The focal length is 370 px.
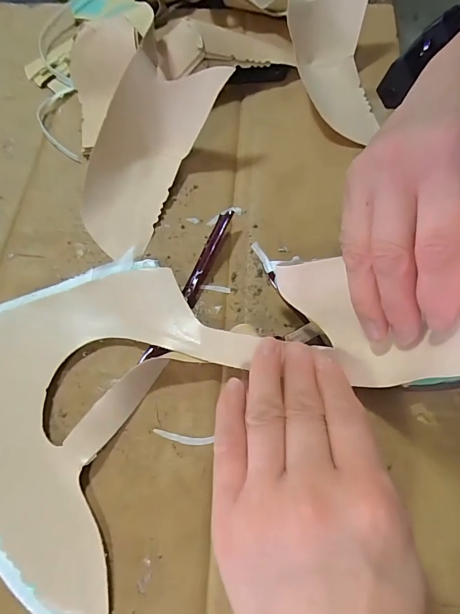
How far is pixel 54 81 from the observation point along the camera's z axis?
0.333 meters

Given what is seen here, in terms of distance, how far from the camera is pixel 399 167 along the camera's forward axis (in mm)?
161

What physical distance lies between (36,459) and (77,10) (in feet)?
1.346

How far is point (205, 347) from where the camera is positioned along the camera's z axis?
221 millimetres

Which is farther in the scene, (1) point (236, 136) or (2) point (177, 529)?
(1) point (236, 136)

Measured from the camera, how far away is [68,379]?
0.753ft

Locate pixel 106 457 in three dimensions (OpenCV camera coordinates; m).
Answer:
(-0.069, 0.084, 0.208)

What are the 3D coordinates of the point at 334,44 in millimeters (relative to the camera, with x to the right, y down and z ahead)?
(90, -225, 321)

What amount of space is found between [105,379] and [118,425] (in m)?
0.031

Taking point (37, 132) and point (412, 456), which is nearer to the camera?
point (412, 456)

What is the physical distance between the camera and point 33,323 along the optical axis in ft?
0.784

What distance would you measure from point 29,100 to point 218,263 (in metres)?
0.233

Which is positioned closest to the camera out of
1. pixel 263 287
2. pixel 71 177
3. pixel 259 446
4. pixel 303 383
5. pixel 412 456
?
pixel 259 446

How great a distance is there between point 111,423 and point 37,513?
2.17 inches

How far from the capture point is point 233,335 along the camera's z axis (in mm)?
216

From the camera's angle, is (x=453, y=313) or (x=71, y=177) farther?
(x=71, y=177)

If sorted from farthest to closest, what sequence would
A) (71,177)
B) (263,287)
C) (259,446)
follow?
1. (71,177)
2. (263,287)
3. (259,446)

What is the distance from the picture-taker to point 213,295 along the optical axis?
252 mm

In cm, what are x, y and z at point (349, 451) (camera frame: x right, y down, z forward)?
(4.7, 5.7, 14.6)

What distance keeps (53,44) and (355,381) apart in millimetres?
407

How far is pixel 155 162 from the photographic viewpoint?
0.290m

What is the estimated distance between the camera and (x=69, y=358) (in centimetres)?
23.2

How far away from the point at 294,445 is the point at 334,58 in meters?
0.329
